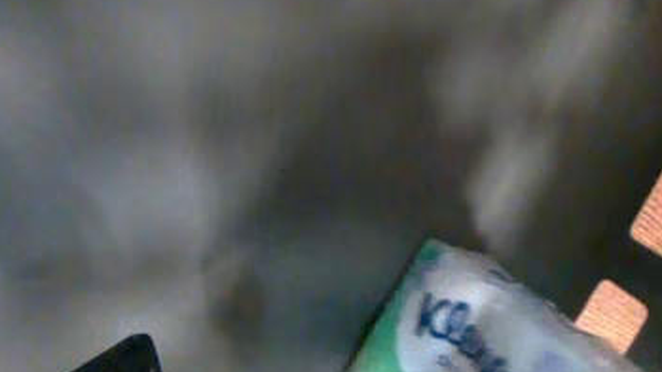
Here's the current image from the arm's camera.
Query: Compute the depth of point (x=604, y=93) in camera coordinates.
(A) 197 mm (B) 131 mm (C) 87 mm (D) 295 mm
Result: B
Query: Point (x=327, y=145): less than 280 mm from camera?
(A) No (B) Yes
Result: B
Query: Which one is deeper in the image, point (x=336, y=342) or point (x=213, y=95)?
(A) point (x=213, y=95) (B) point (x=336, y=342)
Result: B
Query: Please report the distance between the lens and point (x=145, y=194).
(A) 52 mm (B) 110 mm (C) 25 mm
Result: B
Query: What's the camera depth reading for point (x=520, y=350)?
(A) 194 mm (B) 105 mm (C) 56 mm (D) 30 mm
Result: B
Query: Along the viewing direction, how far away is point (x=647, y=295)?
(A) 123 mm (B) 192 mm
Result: A
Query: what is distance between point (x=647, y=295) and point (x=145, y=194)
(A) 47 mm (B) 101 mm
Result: B
